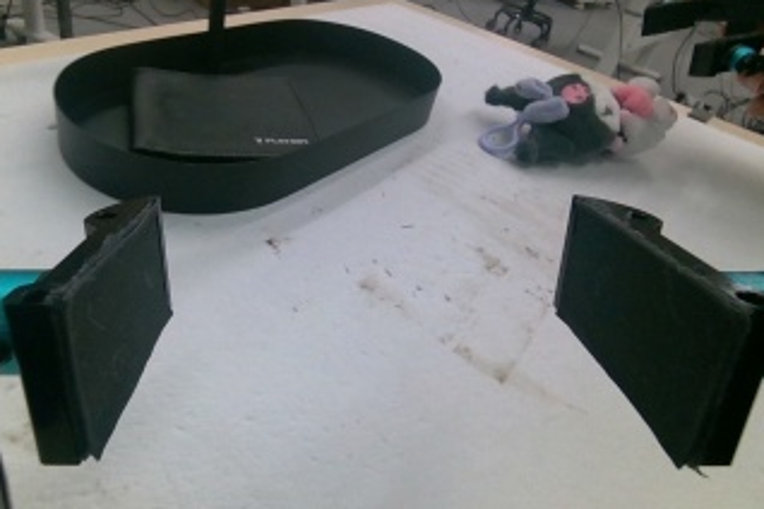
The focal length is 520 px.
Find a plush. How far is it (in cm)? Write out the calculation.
Position in the image: (580, 121)
Opposite edges: (509, 121), (677, 113)
Apparent size = √((677 - 509)² + (121 - 113)²) = 168 px
Real size ≈ 12.2 cm
Depth = focal length × real size / apparent size = 520 × 12.2 / 168 = 37.8 cm
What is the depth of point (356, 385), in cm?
20.1
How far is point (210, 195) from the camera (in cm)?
26.1
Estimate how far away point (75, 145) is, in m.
0.260
